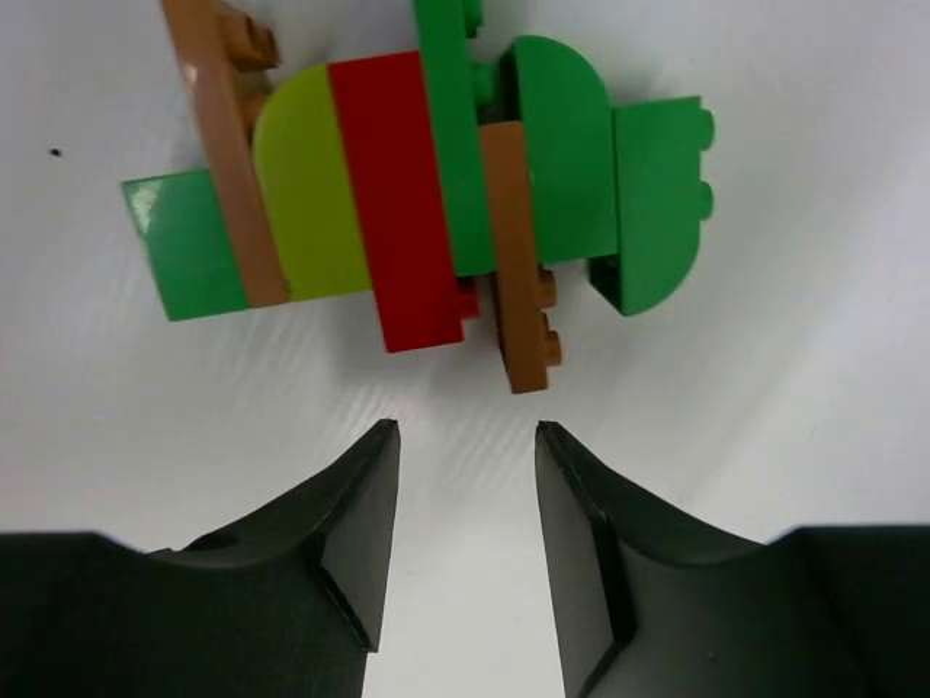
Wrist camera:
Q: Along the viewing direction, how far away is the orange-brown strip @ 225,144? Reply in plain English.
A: The orange-brown strip @ 225,144 sits about 12 cm away.
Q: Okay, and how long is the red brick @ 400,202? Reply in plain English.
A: 6 cm or so.
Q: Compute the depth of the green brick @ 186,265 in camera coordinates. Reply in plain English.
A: 12 cm, roughly.
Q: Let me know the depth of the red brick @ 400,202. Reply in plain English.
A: Roughly 12 cm from the viewpoint.
